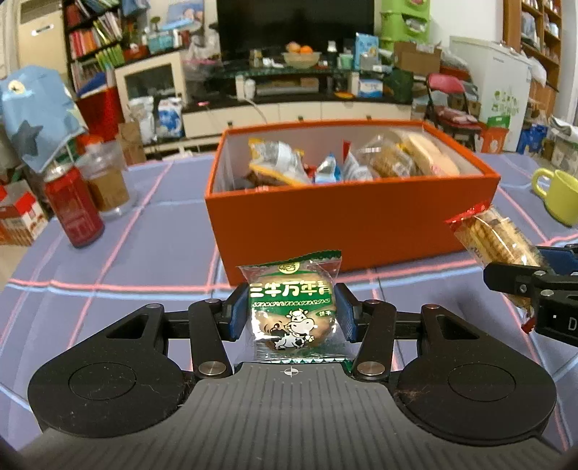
### Looking at this photo, is point x=230, y=137 farther from the camera than point x=327, y=62?
no

### How far away does point x=157, y=67 sit from the point where this was shot, in m? Tell me briefly.
The estimated depth of point x=157, y=67 from the camera is 1.29 m.

### How far back from the lens is point x=453, y=41, in m? Tell me briefly.
From where the picture was taken, point x=453, y=41 is about 1.46 m away.

### Please tell me the depth of point x=404, y=39 as seen from the camera. [m] Tell me briefly.
From the lens, point x=404, y=39 is about 1.43 m away.

### What's the distance to point x=501, y=90 from the camera position, in m? Tell me briefly.
Point x=501, y=90 is at a depth of 1.32 m.

### What is the distance between point x=328, y=236 and point x=453, y=41, measured point to point, in m? Tell me briefly.
The segment joining point x=328, y=236 and point x=453, y=41 has a length of 2.25 m.

### How far back from the lens is point x=328, y=236, in m? Tell me briefly.
Seen from the camera, point x=328, y=236 lies at a depth of 0.23 m.

